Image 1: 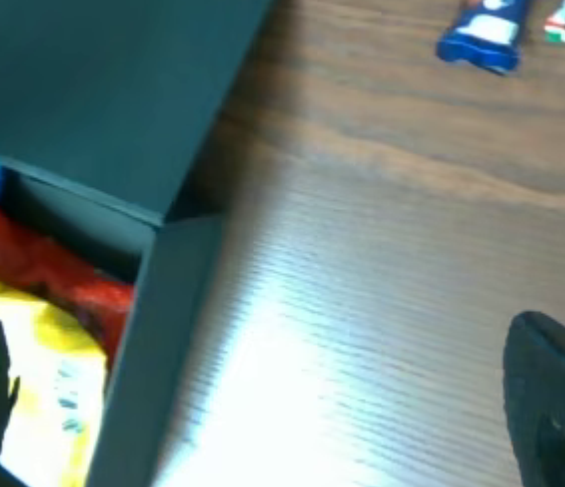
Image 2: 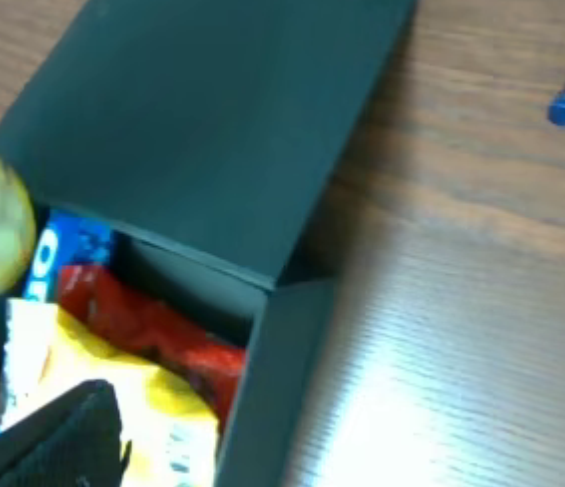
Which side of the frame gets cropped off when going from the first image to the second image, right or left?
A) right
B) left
A
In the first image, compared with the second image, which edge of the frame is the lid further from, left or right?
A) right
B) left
A
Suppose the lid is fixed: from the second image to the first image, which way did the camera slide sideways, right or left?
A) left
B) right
B
